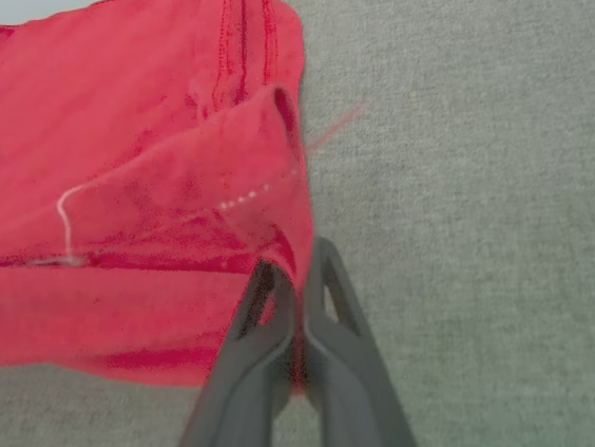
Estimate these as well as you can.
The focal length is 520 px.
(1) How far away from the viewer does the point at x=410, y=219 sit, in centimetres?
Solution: 17.2 centimetres.
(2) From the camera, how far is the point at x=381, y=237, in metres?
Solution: 0.173 metres.
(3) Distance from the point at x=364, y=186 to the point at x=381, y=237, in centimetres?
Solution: 2.0 centimetres.
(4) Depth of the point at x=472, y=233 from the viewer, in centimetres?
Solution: 16.4 centimetres.
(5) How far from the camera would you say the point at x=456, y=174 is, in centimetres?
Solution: 17.5 centimetres.
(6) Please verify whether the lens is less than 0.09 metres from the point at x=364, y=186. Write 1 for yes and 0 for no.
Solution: 0
